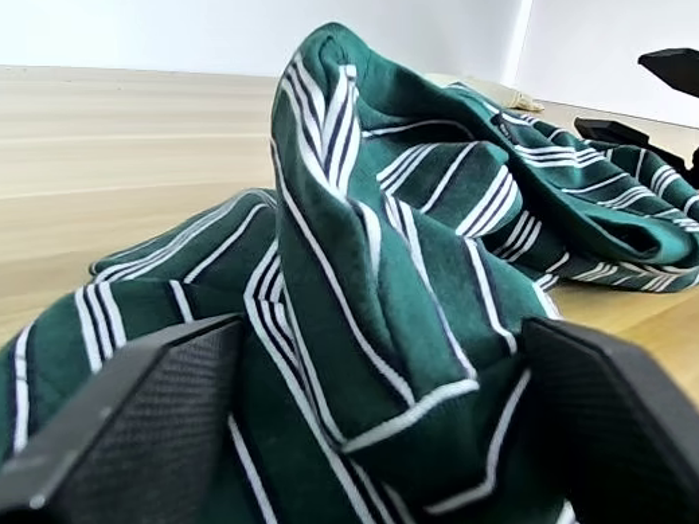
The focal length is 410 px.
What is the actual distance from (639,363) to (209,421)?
7.8 centimetres

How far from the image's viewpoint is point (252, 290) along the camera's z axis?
119mm

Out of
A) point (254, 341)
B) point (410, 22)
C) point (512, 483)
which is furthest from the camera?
point (410, 22)

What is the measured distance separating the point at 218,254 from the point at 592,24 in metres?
0.981

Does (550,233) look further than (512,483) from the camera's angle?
Yes

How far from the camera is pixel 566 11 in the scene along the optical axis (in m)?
0.836

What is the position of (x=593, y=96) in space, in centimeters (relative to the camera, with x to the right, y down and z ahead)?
(51.0, -34.7, 83.2)

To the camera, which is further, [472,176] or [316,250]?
[472,176]

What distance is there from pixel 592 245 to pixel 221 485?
0.159m

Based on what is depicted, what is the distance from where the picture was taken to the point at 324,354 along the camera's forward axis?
0.087 meters

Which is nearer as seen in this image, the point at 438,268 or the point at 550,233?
the point at 438,268

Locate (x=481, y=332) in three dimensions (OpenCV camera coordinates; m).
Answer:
(0.030, 0.016, 0.088)

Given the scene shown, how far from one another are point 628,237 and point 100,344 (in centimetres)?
19.0

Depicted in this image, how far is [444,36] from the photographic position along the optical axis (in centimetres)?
81.3

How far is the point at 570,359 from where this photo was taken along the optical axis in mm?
69

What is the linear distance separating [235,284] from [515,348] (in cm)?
8.0

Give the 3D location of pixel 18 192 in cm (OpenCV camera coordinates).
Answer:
(-17.1, -3.5, 22.4)

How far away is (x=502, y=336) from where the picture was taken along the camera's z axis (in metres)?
0.088

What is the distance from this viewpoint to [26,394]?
3.78 inches

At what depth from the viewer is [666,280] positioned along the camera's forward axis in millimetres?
183

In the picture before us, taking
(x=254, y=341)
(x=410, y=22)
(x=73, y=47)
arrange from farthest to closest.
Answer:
(x=410, y=22), (x=73, y=47), (x=254, y=341)

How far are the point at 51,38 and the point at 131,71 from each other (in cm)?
8.6

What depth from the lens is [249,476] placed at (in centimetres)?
8.8
